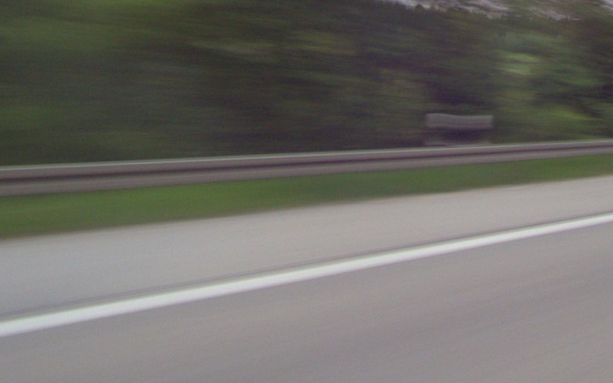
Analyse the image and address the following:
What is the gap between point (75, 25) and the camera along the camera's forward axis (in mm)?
13140

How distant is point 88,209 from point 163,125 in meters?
6.56

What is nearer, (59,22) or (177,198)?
(177,198)

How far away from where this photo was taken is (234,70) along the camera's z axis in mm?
14473

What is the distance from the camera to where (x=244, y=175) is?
931 cm

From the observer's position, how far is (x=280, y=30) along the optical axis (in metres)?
15.6

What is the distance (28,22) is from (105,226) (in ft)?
22.0

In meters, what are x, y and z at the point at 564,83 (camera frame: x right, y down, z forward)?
(9.33, -3.69, 21.93)

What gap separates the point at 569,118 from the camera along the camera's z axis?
1888 cm

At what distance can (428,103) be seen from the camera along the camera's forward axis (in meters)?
18.6

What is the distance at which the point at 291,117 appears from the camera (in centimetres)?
1573

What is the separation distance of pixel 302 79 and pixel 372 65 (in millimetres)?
2068

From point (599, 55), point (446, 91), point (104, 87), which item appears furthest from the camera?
point (599, 55)

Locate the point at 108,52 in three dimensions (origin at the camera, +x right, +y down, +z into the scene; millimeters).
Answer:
(-4060, -2810, 14063)

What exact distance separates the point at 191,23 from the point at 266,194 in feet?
20.1

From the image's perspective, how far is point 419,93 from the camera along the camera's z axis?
1764cm

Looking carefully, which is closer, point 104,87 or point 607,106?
point 104,87

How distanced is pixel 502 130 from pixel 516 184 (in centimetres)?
662

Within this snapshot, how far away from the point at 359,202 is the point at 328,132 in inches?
287

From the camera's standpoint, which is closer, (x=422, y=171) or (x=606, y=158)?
(x=422, y=171)

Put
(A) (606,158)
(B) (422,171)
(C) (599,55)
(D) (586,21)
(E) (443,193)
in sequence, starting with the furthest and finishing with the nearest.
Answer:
1. (D) (586,21)
2. (C) (599,55)
3. (A) (606,158)
4. (B) (422,171)
5. (E) (443,193)

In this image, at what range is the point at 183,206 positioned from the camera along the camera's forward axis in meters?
8.97

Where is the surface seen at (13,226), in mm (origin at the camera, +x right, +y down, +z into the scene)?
(-3176, 329, 7895)
